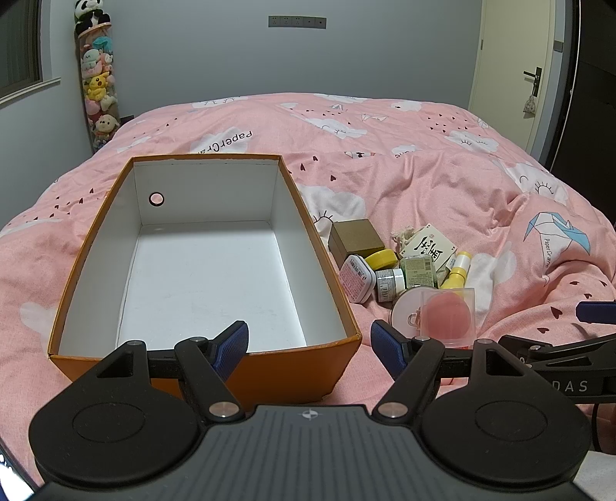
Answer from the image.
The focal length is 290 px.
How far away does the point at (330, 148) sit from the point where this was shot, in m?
Around 0.672 meters.
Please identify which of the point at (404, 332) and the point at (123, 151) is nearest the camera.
The point at (404, 332), it seems.
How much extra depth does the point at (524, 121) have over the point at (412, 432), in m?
By about 1.563 meters.
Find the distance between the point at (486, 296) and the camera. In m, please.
About 0.325 meters from the camera.
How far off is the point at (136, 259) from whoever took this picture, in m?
The depth is 0.339 meters.
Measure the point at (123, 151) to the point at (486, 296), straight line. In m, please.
Somewhere around 0.875 meters.
